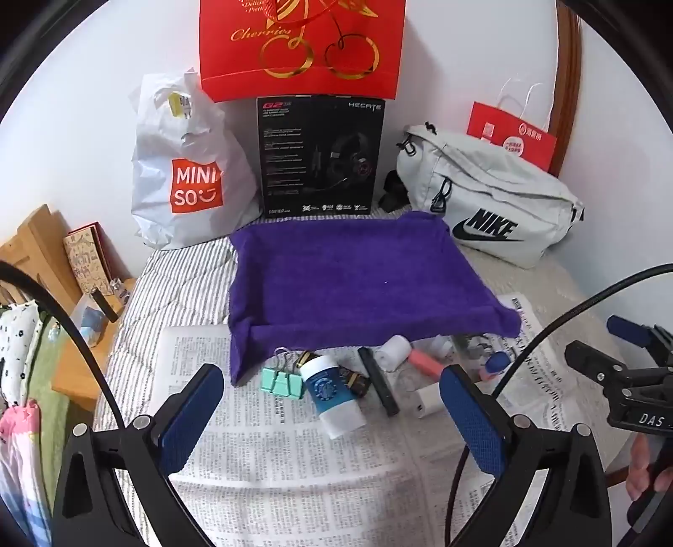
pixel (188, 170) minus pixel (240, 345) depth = 68 mm
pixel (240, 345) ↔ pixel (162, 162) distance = 307 mm
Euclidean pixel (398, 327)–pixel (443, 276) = 153 mm
